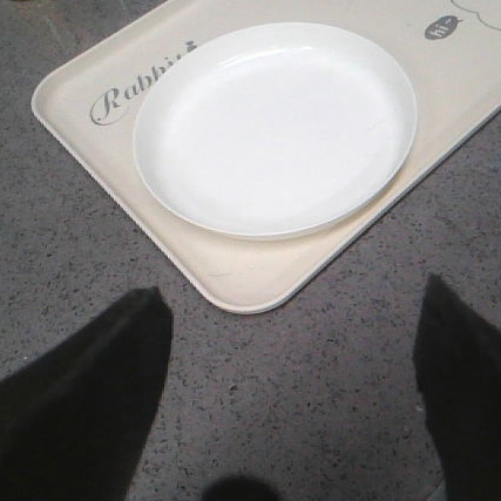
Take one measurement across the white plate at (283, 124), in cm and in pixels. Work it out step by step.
True span ~ 18.0 cm
Opposite edges: (135, 131), (414, 131)
Span in pixels = 414 - 135 = 279 px
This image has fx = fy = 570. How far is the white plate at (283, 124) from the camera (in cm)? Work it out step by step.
Distance = focal length * true span / span in pixels = 570 * 18.0 / 279 = 36.8 cm
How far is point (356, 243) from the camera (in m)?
0.333
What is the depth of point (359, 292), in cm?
31.5
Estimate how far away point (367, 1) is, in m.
0.458
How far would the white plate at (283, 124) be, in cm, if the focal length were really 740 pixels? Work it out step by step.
Distance = focal length * true span / span in pixels = 740 * 18.0 / 279 = 47.7 cm
